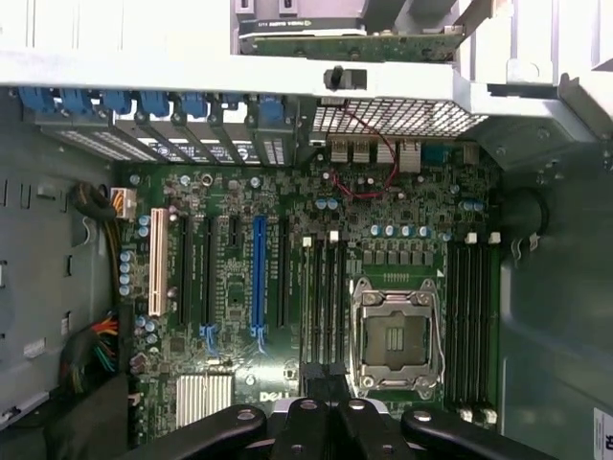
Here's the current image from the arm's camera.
[request] Checking: how far is the green strip at pixel (350, 46) from my camera right now? A rough figure will do. Answer in a sentence.
[reply] Along the camera's viewing axis, the green strip at pixel (350, 46) is 276 mm out.
[request] At what distance from the camera does the surface at (521, 91) appear? A rough figure will do. Answer in a sentence.
[reply] The distance between the lens and the surface at (521, 91) is 194 mm.
[request] Estimate the distance from the camera to the surface at (225, 158). A rough figure will do. Answer in a sentence.
[reply] The estimated depth of the surface at (225, 158) from the camera is 299 mm.
[request] Tell me which of the surface at (240, 366) and the surface at (112, 218) sits nearer to the lens. Answer in a sentence.
[reply] Of the surface at (240, 366) and the surface at (112, 218), the lower depth value goes to the surface at (112, 218).
[request] How far from the camera would you say the surface at (112, 35) is? A rough figure will do. Answer in a sentence.
[reply] The picture puts the surface at (112, 35) at a depth of 325 mm.
